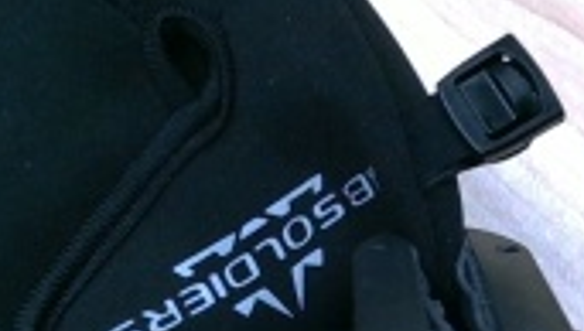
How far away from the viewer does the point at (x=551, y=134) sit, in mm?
Around 165 millimeters.
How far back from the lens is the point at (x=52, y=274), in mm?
Around 95 millimeters.
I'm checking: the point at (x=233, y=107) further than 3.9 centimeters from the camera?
Yes.
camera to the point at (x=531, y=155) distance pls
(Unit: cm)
Around 16 centimeters.
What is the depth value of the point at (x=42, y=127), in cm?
Around 10 centimeters.
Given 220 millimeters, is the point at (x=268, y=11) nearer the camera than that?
Yes.
